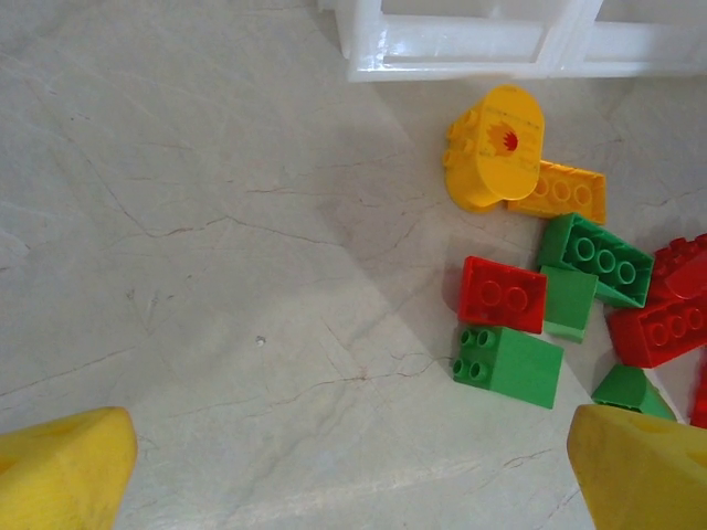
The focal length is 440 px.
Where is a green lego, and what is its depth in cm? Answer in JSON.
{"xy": [576, 245], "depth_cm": 24.0}
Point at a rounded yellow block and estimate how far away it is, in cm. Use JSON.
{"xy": [492, 157], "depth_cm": 21.8}
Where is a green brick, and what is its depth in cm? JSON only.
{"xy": [506, 361], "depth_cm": 20.7}
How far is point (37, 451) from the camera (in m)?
0.07
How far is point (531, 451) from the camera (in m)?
0.24
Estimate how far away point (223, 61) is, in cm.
21.5
